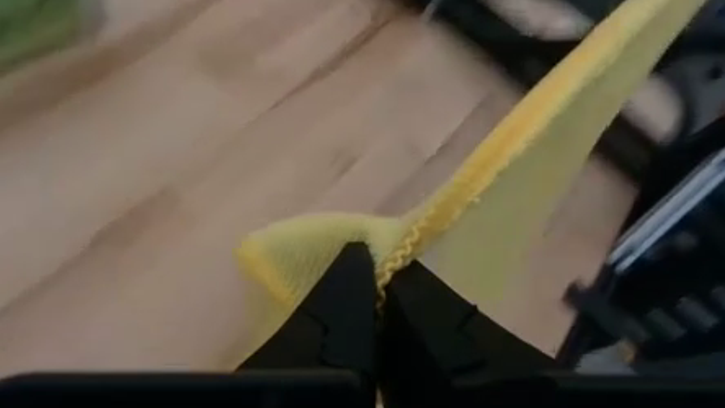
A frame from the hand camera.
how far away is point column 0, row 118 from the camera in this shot 38.6 cm
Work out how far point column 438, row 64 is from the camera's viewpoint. 57.6 cm
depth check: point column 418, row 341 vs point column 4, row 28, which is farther point column 4, row 28
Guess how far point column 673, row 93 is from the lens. 66.8 cm
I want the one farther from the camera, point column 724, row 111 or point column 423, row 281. point column 724, row 111
